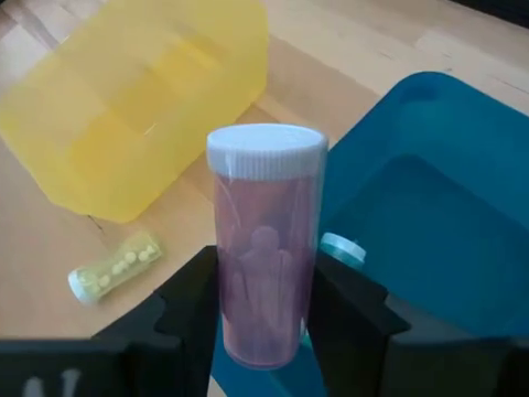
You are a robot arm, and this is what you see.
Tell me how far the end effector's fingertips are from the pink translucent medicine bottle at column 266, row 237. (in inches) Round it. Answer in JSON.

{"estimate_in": 1}

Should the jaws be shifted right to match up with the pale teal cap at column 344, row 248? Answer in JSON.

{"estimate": true}

